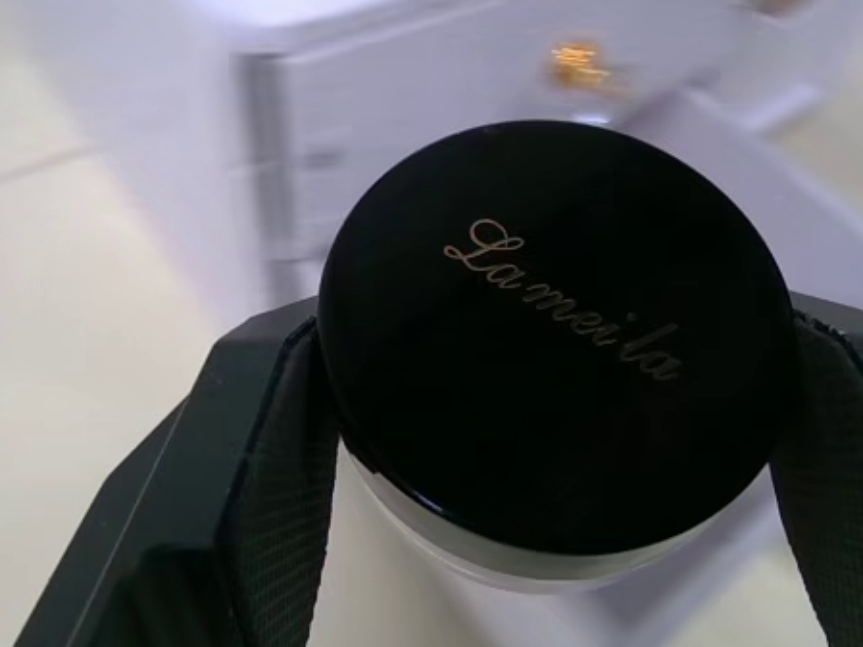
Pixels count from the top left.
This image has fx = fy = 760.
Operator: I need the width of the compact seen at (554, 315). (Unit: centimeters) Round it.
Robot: ~5 cm
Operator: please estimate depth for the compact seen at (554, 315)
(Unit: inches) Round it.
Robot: ~3 in
